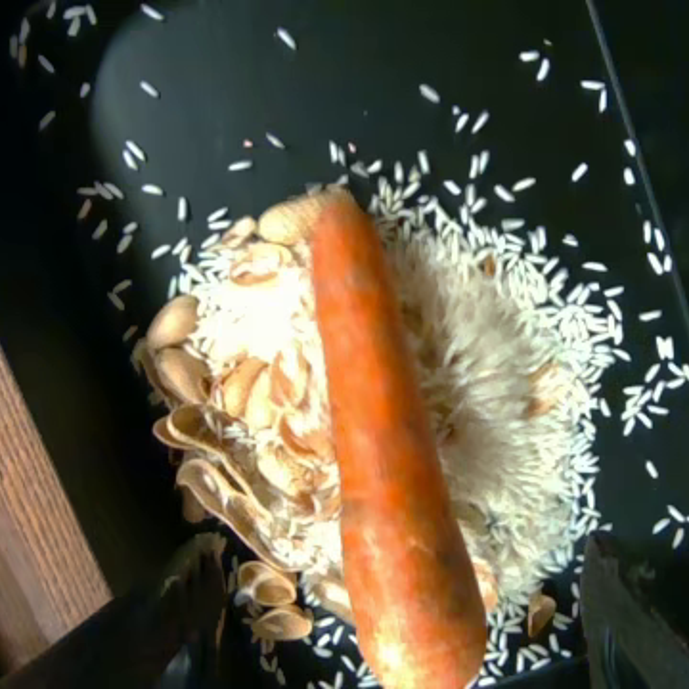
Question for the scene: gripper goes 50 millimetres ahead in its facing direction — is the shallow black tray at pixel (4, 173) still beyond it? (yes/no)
yes
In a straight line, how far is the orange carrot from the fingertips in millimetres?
63
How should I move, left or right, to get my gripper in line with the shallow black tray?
left
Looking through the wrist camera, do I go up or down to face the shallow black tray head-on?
up
